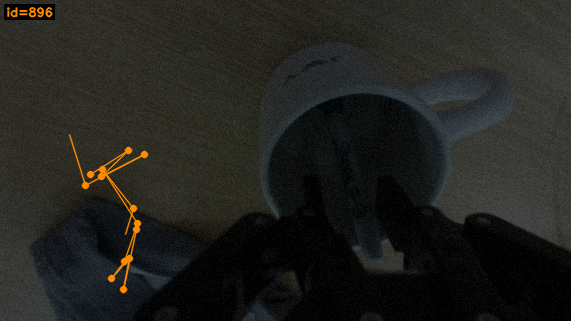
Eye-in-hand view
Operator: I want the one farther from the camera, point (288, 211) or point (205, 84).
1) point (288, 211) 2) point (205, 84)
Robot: 2
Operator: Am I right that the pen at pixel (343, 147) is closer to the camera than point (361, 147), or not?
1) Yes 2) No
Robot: 1
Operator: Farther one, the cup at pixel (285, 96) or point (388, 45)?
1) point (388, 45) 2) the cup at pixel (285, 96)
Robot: 1
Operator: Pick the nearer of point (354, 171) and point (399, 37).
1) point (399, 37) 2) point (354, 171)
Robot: 2
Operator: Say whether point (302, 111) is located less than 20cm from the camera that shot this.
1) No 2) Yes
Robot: 2
